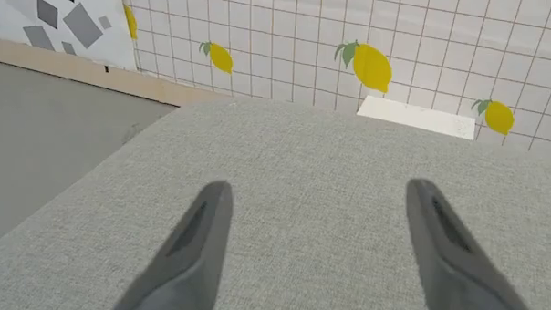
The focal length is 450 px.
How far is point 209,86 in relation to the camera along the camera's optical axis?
1.071 meters

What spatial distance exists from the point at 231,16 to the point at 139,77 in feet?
1.057

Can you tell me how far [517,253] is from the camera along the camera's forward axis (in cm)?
25.5

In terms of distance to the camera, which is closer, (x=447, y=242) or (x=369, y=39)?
(x=447, y=242)

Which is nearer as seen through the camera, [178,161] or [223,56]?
[178,161]

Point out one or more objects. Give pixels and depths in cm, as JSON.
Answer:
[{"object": "lemon-patterned panel", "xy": [541, 16], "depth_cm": 73.1}]

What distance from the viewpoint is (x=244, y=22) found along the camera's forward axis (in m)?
0.953

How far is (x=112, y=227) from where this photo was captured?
28.5 cm

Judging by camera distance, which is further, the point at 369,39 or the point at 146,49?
the point at 146,49

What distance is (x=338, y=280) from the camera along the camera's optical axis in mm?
243

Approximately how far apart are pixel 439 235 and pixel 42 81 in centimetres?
135.6

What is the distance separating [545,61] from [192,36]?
2.347ft

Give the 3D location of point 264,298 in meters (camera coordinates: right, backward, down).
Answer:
(-0.006, -0.234, 0.075)

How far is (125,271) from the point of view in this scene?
0.828ft

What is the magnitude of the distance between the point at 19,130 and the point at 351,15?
0.787m

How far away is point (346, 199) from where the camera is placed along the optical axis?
302 mm

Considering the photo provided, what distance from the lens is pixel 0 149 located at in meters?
0.997

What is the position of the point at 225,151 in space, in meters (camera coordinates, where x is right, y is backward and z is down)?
(-0.040, -0.361, -0.003)
